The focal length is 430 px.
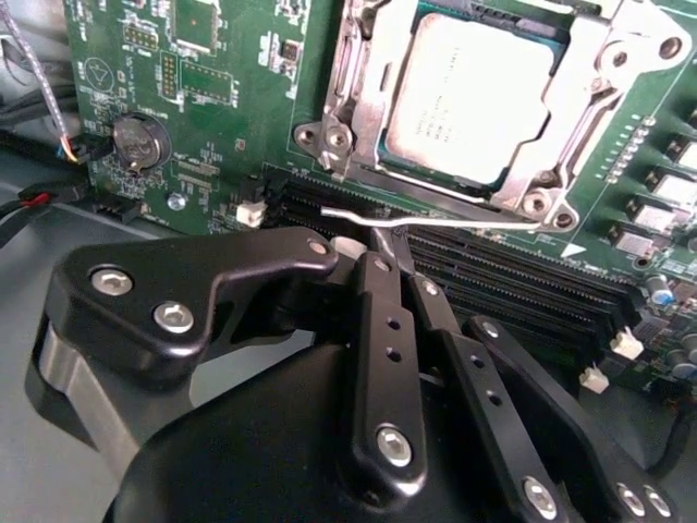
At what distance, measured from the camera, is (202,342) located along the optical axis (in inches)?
2.72

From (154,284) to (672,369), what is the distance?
0.605 feet

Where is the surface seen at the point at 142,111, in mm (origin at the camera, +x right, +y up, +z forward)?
(-80, 58, 167)

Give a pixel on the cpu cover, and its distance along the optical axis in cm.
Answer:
(594, 121), 12.4 cm

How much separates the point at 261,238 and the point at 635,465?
93 millimetres

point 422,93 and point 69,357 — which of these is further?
point 422,93

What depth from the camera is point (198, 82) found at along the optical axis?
154mm

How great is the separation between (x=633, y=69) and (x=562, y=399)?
90 millimetres

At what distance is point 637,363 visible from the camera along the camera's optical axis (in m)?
0.173

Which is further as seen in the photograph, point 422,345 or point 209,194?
point 209,194

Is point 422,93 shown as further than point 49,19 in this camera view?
No

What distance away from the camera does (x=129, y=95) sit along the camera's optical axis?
16.4 centimetres

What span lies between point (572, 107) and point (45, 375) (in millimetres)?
142

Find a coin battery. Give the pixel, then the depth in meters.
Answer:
(143, 138), 0.166 meters

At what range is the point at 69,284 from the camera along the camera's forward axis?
67 mm

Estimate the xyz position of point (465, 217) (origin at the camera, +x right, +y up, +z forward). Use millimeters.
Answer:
(43, 15, 156)

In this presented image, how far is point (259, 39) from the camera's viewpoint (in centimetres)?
14.1

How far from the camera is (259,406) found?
68mm

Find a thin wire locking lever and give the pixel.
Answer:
(459, 222)

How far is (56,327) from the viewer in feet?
0.228
